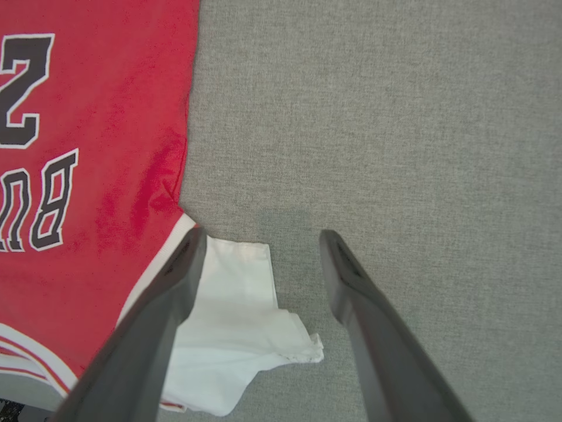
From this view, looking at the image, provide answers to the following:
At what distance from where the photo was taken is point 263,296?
184mm

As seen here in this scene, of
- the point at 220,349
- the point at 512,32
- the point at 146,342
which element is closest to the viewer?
the point at 146,342

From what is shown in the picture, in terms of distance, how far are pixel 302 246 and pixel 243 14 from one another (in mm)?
153

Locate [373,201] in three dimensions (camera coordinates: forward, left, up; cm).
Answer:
(18.4, -5.7, 0.6)

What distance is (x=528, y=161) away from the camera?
18.7 cm

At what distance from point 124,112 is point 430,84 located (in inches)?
7.66

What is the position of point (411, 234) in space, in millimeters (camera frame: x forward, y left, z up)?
(186, -81, -14)

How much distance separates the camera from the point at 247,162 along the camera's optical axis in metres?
0.182

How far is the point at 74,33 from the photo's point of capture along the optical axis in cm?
17.7

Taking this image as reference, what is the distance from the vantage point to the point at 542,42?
18.7 cm

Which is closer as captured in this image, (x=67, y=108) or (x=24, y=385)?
(x=67, y=108)

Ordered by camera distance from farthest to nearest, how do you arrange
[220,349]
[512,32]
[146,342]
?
[512,32] → [220,349] → [146,342]

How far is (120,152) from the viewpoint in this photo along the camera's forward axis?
179 millimetres

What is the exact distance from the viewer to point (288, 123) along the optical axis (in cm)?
18.1

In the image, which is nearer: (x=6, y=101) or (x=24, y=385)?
(x=6, y=101)

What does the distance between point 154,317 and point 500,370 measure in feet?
0.751

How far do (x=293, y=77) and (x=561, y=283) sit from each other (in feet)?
0.701

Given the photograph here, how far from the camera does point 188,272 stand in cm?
8.2

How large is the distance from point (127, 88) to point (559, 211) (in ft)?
0.936

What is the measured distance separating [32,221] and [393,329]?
23.1 centimetres

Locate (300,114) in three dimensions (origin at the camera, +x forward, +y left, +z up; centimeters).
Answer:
(18.1, -1.2, 6.0)

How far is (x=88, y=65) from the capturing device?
17.7 cm
